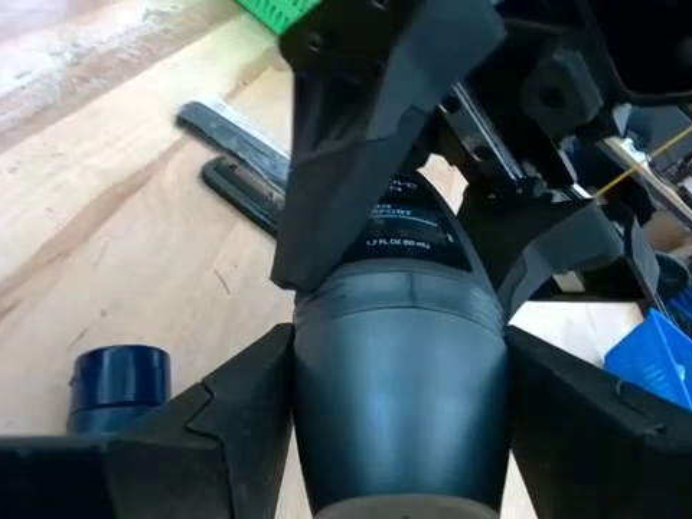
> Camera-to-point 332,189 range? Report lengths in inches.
3.9 in.
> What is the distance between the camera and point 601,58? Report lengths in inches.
5.2 in.
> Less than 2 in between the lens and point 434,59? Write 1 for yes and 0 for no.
0
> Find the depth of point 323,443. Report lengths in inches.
3.2 in.
